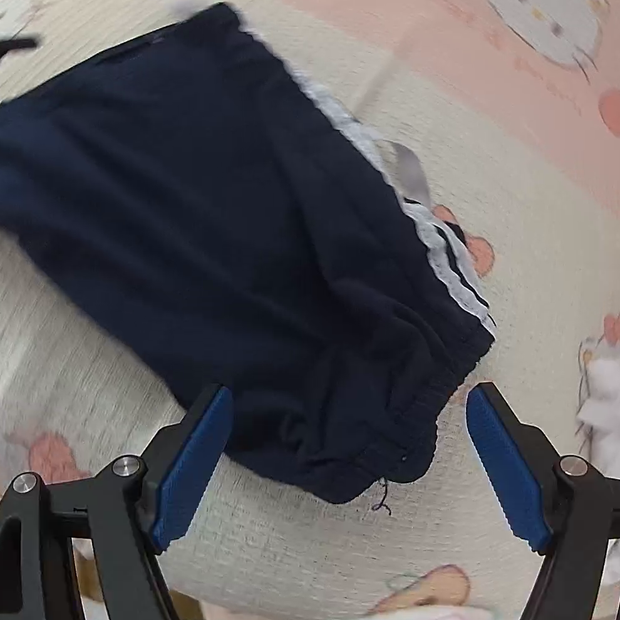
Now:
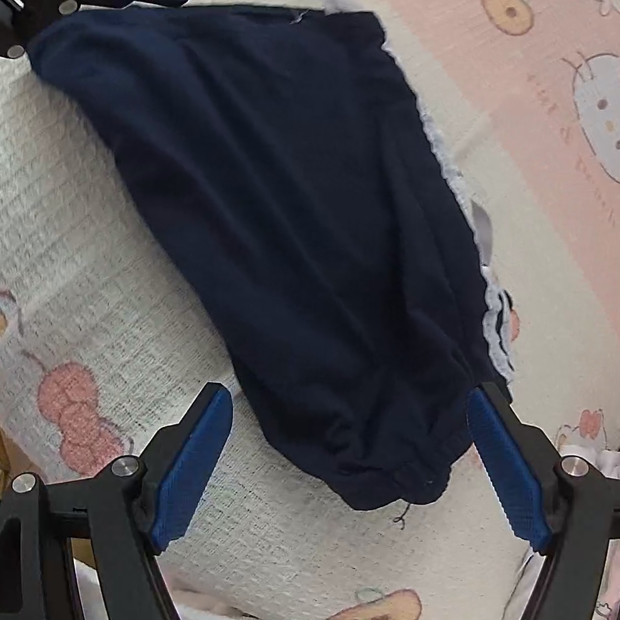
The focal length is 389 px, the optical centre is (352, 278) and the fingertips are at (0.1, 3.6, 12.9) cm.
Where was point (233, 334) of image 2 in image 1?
[165, 364]
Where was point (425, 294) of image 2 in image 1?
[344, 260]
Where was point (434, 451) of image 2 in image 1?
[395, 425]
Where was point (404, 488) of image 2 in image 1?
[372, 473]
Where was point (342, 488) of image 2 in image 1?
[309, 486]
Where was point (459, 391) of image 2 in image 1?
[413, 352]
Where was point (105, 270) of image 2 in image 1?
[44, 345]
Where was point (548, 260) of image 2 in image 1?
[508, 172]
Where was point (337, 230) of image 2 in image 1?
[235, 228]
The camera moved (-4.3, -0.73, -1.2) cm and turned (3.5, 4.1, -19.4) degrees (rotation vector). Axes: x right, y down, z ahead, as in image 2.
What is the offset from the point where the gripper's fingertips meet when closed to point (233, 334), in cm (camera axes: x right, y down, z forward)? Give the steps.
Match in image 1: (165, 364)
Lens distortion: too large to triangulate
Estimated depth: about 13.6 cm
Right of the camera: about -4.3 cm
Down from the camera: about 2.1 cm
From the fingertips = (right, down, depth) - fingertips = (-4.3, 2.1, 13.6) - (0.1, 3.6, 12.9) = (-4.4, -1.5, 0.7) cm
Between the fingers? maybe
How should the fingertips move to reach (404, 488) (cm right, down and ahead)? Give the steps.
Match in image 1: (372, 473)
Lens distortion: too large to triangulate
Estimated depth: about 15.9 cm
Right of the camera: about 2.4 cm
Down from the camera: about 9.7 cm
From the fingertips = (right, down, depth) - fingertips = (2.4, 9.7, 15.9) - (0.1, 3.6, 12.9) = (2.3, 6.1, 3.0) cm
Between the fingers? no
